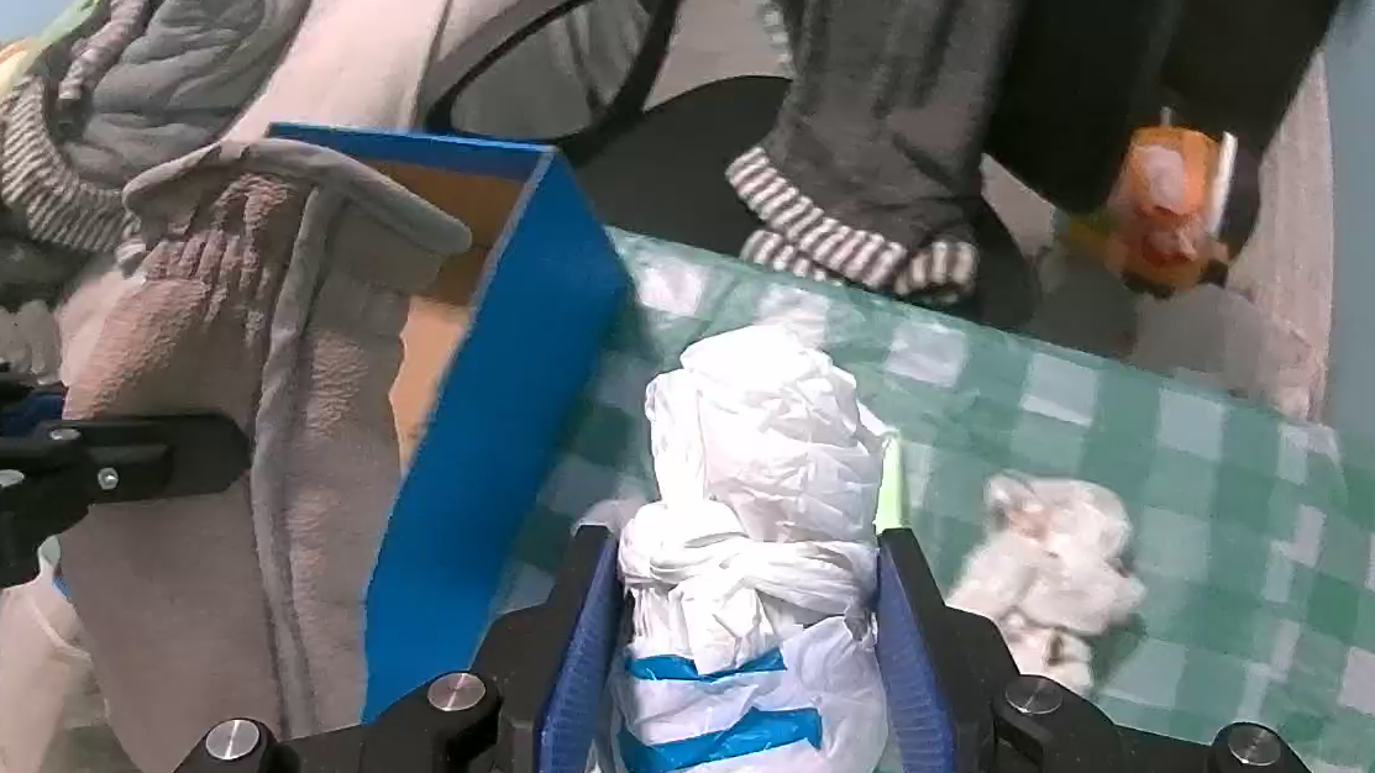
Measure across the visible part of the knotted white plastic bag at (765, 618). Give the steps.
True size: about 3.5 cm
Endpoints: (632, 604), (871, 629)
Apparent size = sqrt((871 - 632)^2 + (629 - 604)^2) = 240 px
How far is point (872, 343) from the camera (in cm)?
37.8
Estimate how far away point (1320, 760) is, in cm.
24.3
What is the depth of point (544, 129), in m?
1.26
